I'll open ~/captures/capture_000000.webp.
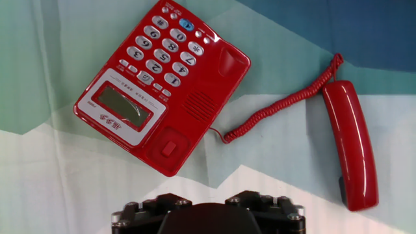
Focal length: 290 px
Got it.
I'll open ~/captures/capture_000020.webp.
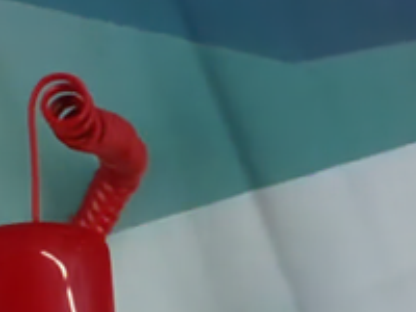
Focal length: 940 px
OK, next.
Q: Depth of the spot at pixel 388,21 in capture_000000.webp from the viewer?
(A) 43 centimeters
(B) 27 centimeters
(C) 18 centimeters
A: A
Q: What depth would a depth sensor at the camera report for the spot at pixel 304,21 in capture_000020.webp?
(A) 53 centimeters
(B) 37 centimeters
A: B
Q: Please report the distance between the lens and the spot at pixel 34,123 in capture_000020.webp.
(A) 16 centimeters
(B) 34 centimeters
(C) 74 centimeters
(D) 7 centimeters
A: B
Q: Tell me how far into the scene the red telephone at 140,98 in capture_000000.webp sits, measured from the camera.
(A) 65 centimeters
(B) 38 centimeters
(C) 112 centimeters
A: B
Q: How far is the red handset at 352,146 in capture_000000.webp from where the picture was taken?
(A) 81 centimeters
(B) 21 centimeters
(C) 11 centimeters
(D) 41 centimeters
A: D
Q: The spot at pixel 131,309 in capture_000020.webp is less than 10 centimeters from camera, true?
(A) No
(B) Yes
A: A
